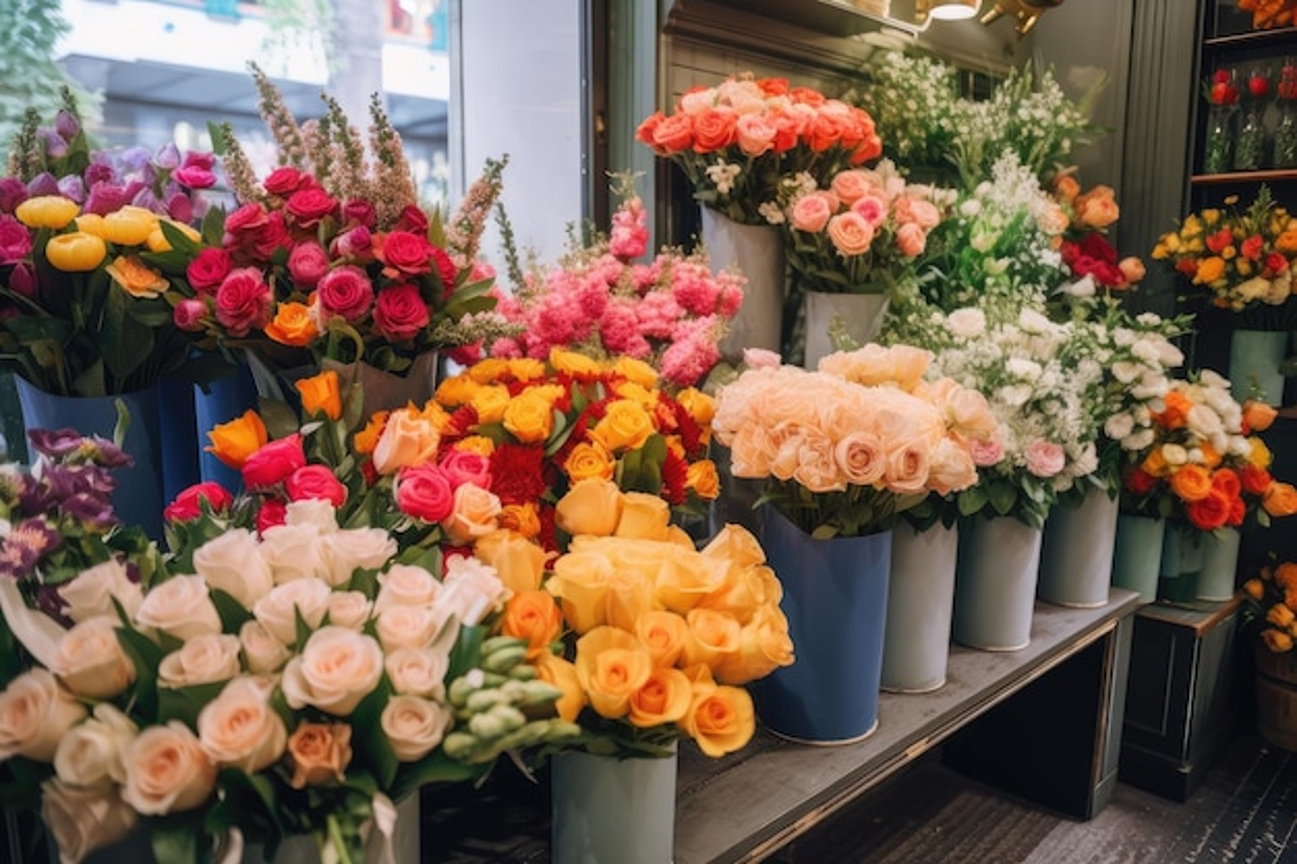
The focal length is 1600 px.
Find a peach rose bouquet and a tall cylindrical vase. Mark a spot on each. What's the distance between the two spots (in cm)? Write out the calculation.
Peach rose bouquet: pixel (651, 626), depth ~ 138.6 cm
Tall cylindrical vase: pixel (825, 632), depth ~ 177.0 cm
Gap in the image plane ~ 20.1 cm
Depth gap = 177.0 - 138.6 = 38.4 cm
Total distance = sqrt(gap in the image plane**2 + depth gap**2) = sqrt(20.1**2 + 38.4**2) = 43.3 cm
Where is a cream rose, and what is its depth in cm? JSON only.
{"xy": [334, 672], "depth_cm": 117.9}
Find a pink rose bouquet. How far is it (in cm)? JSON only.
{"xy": [336, 255], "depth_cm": 160.1}
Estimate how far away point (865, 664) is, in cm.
180.4
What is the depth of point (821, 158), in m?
2.187
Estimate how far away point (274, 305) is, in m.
1.597
